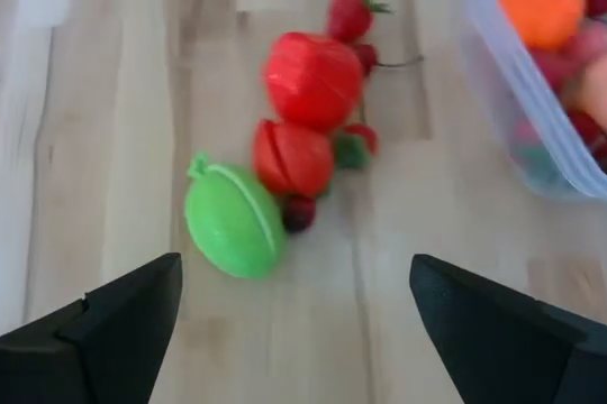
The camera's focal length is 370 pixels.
Prompt: Find the gripper displacement, left-right and up-down in the camera view, that aligns it with the tupperware seen at [532, 107]. In m, please. Reply in plain English.
Response: Go 0.120 m to the right and 0.041 m up.

Prompt: In this image, how far are the gripper's fingertips from the small dark berry seen at [298, 211] (m)? Reply in plain English.
Response: About 0.106 m straight-line.

Prompt: L/R offset to the strawberry seen at [349, 18] from the tips (m)? Reply in plain English.
Response: About 0.045 m to the right, I think.

Prompt: Along the gripper's forward direction, how far do the fingertips have left to the strawberry seen at [349, 18] (m)? Reply in plain English.
Response: The strawberry seen at [349, 18] is 0.173 m ahead.

Prompt: Work out whether, in its camera frame, the gripper shifts up or down to point straight at the strawberry seen at [349, 18]. Reply in plain English.
Response: Up, as the camera sees it.

Prompt: how far forward along the gripper's axis is the tupperware seen at [532, 107] relative to the finger tips
In m, please. Reply in plain English.
Response: 0.086 m along the approach axis.

